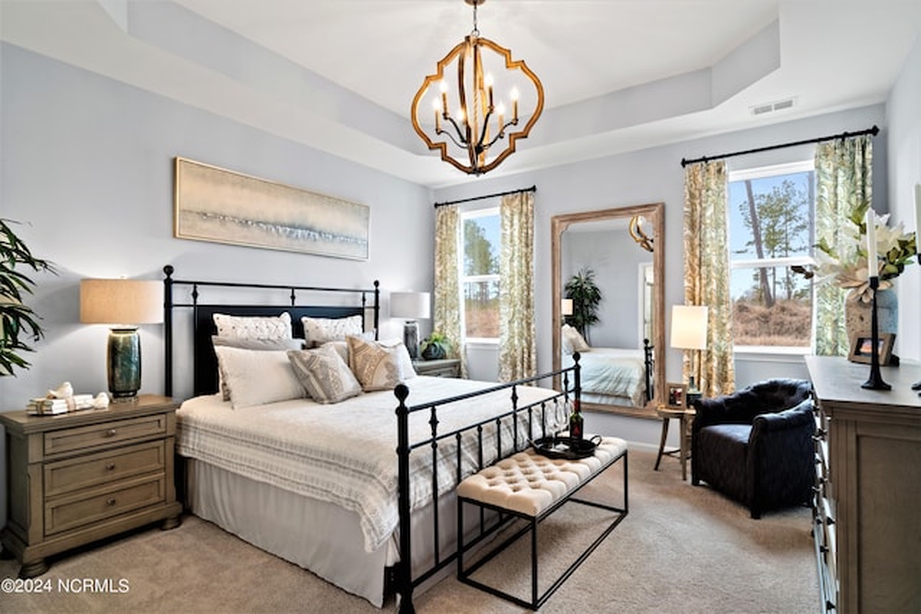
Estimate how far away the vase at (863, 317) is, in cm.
244.7
